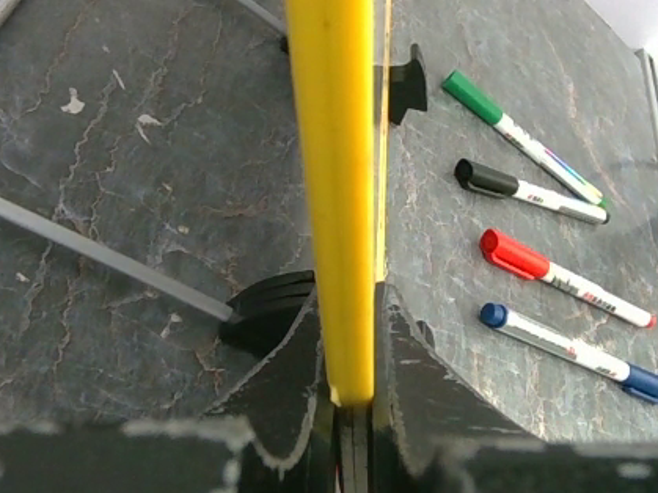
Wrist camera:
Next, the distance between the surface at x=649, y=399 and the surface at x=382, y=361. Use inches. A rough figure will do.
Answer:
12 in
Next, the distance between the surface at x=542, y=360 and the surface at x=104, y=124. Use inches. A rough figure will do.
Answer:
8 in
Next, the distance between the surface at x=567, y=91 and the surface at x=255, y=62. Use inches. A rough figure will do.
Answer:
13 in
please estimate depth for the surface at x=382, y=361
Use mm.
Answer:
About 98 mm.
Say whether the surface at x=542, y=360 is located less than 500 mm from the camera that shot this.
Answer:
yes
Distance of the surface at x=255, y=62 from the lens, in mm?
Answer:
Its depth is about 286 mm.
